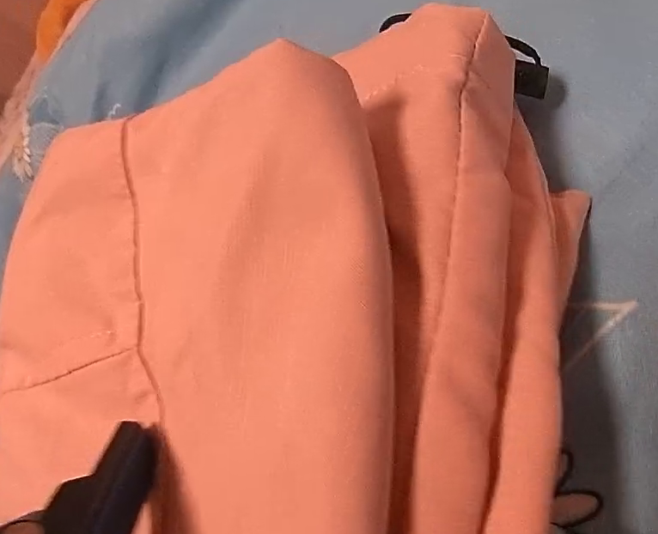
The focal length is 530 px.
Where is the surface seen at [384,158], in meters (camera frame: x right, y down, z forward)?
(0.010, -0.019, 0.091)

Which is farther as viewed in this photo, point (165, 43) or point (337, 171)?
point (165, 43)

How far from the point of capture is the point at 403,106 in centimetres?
9.5

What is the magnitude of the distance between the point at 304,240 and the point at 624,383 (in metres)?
0.07

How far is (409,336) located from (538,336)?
0.02 metres

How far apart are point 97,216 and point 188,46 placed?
27.7cm

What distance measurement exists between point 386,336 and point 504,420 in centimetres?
2.3

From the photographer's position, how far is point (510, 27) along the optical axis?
15.1cm

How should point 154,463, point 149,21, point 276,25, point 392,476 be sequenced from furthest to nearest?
point 149,21
point 276,25
point 154,463
point 392,476

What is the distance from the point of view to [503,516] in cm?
6.8

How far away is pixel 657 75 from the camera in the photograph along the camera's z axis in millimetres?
108

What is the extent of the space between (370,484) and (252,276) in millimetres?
38

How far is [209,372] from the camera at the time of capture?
90 millimetres

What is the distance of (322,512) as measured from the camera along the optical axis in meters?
0.07

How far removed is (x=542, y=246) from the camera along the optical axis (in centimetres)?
9.1

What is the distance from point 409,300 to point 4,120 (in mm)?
1179

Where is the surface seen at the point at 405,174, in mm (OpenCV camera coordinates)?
(13, -16, 88)

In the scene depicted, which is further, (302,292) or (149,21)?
(149,21)

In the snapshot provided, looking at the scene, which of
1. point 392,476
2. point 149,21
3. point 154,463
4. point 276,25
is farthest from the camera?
point 149,21

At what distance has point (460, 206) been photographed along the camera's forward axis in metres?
0.08

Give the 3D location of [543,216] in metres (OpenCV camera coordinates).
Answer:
(0.040, -0.010, 0.094)

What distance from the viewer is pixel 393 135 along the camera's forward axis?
0.302 ft

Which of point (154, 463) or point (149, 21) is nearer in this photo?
point (154, 463)
